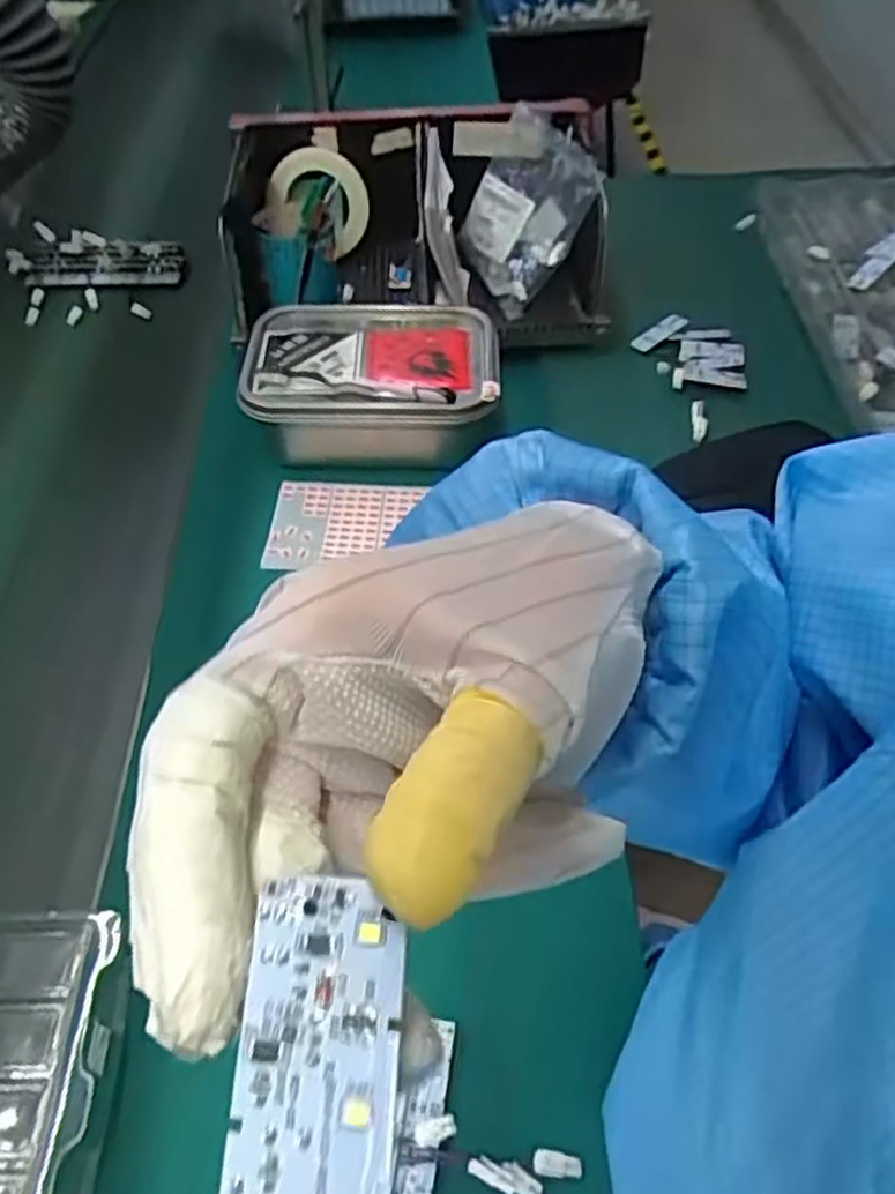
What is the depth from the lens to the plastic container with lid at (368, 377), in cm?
83.5
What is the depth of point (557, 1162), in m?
0.468
